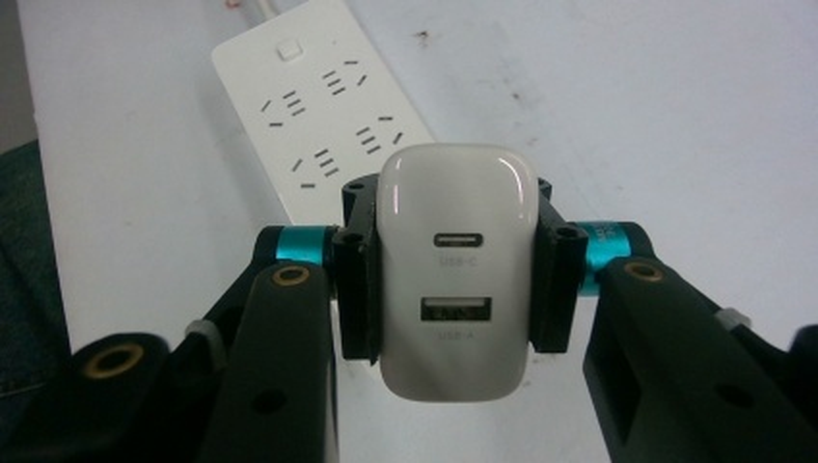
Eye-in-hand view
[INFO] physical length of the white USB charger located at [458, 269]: 6 centimetres
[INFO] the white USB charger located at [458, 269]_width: 3 centimetres
